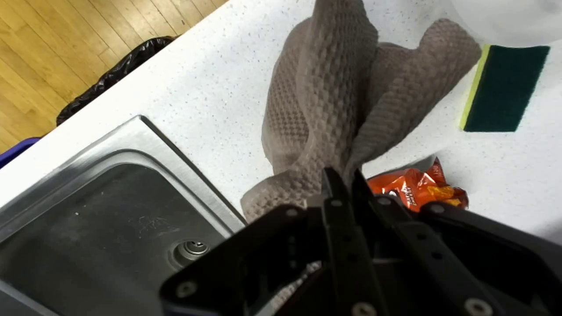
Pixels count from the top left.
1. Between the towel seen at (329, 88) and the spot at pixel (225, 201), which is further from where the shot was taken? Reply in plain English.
As for the spot at pixel (225, 201) and the towel seen at (329, 88), the farther away is the spot at pixel (225, 201).
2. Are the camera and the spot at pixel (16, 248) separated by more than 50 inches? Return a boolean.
False
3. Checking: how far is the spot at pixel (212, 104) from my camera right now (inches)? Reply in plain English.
Looking through the camera, the spot at pixel (212, 104) is about 15.7 inches away.
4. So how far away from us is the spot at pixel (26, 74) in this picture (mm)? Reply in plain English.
The spot at pixel (26, 74) has a depth from the camera of 1291 millimeters.
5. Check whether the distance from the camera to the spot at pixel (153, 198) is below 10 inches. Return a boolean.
False
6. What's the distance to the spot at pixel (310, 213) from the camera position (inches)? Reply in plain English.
The spot at pixel (310, 213) has a depth from the camera of 5.1 inches.
